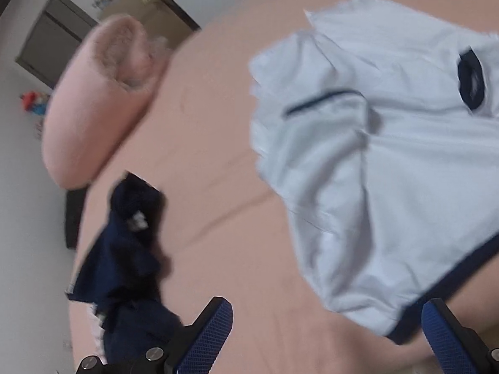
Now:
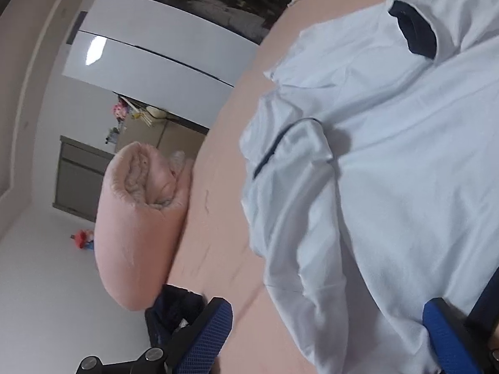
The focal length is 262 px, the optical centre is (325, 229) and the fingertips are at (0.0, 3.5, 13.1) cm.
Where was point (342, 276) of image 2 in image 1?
[358, 224]
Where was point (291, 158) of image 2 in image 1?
[335, 117]
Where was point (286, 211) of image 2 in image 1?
[320, 158]
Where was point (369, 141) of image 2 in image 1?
[399, 135]
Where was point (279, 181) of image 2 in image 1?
[317, 130]
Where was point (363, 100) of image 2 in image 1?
[403, 102]
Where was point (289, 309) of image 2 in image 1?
[304, 236]
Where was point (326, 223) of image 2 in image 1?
[355, 182]
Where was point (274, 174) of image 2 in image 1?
[317, 123]
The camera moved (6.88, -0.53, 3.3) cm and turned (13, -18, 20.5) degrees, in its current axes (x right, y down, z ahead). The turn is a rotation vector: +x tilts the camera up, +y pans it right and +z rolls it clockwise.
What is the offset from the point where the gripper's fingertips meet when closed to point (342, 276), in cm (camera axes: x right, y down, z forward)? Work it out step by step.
Match in image 1: (358, 224)
Lens distortion: small
With the camera's turn undone = (358, 224) rotated by (-13, 18, -20.5) degrees = (455, 257)
Parallax in x = 455 - 342 = 113 px
Pixels from centre = 455 - 325 = 130 px
Depth = (focal length * move right - pixels from centre * move ahead) / parallax = (262 * 6.88 - 130 * 3.3) / 113 = (1802.56 - 429) / 113 = 1373.56 / 113 = 12.2 cm
Right of the camera = (x - centre x) * depth / focal length = (342 - 325) * 12.2 / 262 = 0.8 cm
Down from the camera = (y - centre y) * depth / focal length = (276 - 229) * 12.2 / 262 = 2.2 cm
From the fingertips = (right, down, depth) - fingertips = (0.8, 2.2, 12.2) - (0.0, 3.5, 13.1) = (0.8, -1.3, -0.9) cm
Between the fingers? maybe
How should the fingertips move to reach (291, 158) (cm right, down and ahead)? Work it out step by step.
Match in image 1: (335, 117)
Lens distortion: small
With the camera's turn undone = (335, 117) rotated by (-13, 18, -20.5) degrees = (386, 167)
Parallax in x = 386 - 291 = 95 px
Pixels from centre = 386 - 325 = 61 px
Depth = (focal length * move right - pixels from centre * move ahead) / parallax = (262 * 6.88 - 61 * 3.3) / 95 = (1802.56 - 201.3) / 95 = 1601.26 / 95 = 16.9 cm
Right of the camera ~ -2.3 cm
Down from the camera ~ -4.7 cm
From the fingertips = (right, down, depth) - fingertips = (-2.3, -4.7, 16.9) - (0.0, 3.5, 13.1) = (-2.3, -8.2, 3.8) cm
Between the fingers? no
